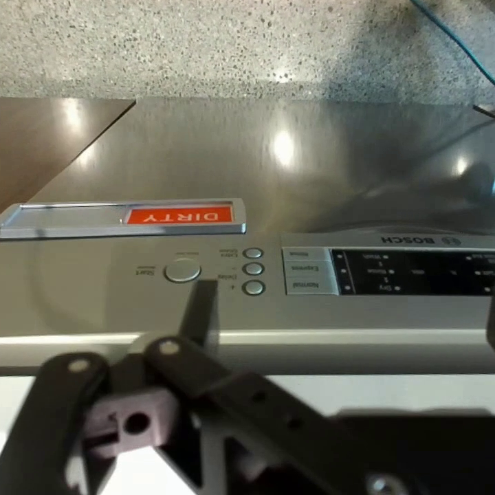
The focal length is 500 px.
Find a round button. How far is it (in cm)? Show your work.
Position in the image: (181, 270)
Opposite edges: (164, 272), (200, 268)
Size in the image = √((200 - 164)² + (272 - 268)²) = 36 px
True size ≈ 2.1 cm
Depth = focal length × true size / size in the image = 500 × 2.1 / 36 = 29.2 cm
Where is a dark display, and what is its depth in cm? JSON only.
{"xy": [401, 272], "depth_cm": 29.6}
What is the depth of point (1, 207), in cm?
43.5
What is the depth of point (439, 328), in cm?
26.0
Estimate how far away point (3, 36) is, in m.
0.923
